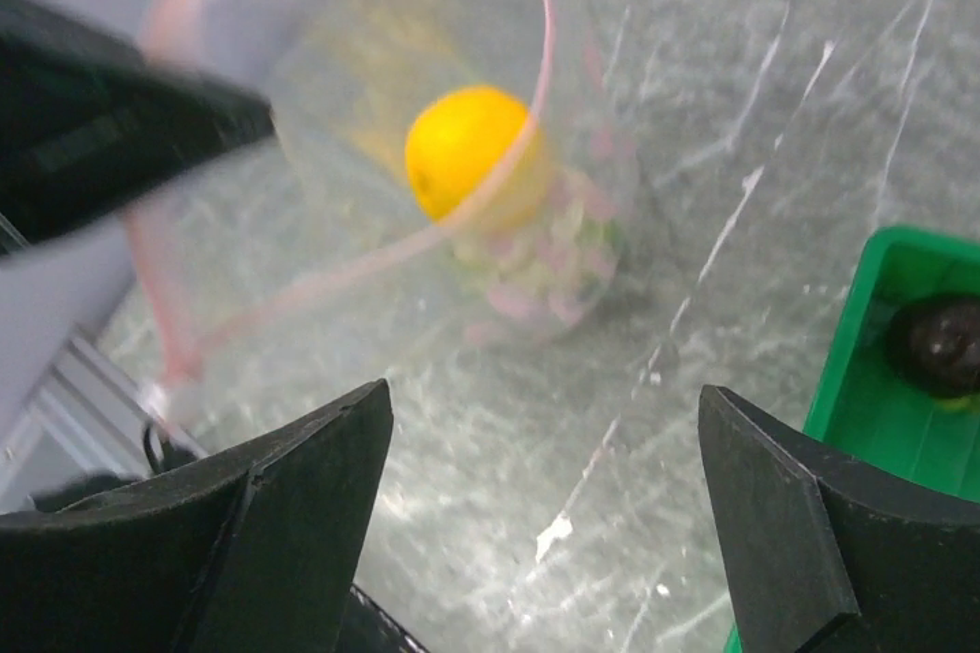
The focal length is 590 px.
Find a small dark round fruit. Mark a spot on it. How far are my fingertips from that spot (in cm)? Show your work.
Where the fingertips would meet: at (545, 397), depth ≈ 14.9 cm
Small dark round fruit: at (951, 343), depth ≈ 32.6 cm
Ahead = object depth - fingertip depth = 32.6 - 14.9 = 17.7 cm
Right of the fingertips ≈ 21.8 cm
Down from the fingertips ≈ -0.7 cm
Distance = √(ahead² + right² + down²) = √(17.7² + 21.8² + (-0.7)²) = 28.1 cm
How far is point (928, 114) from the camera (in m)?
0.416
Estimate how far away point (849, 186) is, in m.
0.421
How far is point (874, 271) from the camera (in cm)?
34.3
